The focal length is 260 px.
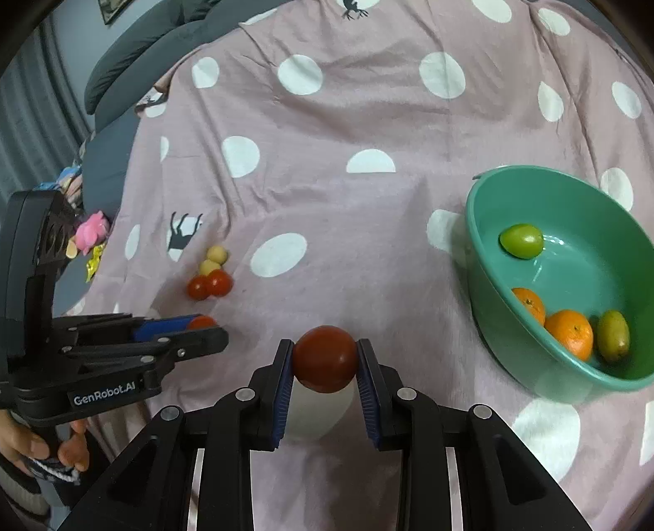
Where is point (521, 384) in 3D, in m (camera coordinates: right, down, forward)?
(0.134, 0.079, 0.123)

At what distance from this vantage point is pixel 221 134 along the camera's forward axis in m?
0.34

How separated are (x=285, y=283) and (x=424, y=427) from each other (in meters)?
0.21

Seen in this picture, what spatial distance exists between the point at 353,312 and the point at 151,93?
0.63 meters

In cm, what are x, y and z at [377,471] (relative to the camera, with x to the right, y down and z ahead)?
(2.8, 11.0, 10.3)

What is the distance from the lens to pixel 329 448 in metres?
0.12

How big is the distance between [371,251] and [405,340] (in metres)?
0.11

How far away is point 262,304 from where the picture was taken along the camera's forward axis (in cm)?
23.9

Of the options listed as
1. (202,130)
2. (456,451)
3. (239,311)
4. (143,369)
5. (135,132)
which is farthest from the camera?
(135,132)

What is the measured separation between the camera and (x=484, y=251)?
0.386 ft

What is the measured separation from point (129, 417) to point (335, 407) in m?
0.17

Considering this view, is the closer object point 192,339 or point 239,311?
point 192,339

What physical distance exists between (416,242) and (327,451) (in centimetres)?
17.8

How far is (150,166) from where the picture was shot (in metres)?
0.40

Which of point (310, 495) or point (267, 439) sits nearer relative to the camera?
point (267, 439)

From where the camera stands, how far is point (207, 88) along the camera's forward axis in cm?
33.0

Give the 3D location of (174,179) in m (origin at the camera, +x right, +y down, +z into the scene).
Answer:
(-0.246, -0.144, 0.346)

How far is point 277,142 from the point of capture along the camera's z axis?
1.164ft

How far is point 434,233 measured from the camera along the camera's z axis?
0.20 metres

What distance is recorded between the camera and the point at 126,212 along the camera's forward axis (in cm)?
41.1

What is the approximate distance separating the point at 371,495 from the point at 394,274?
171mm

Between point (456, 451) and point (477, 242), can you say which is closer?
point (456, 451)

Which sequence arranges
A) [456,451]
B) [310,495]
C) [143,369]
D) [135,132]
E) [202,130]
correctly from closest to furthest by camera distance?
[456,451], [143,369], [310,495], [202,130], [135,132]
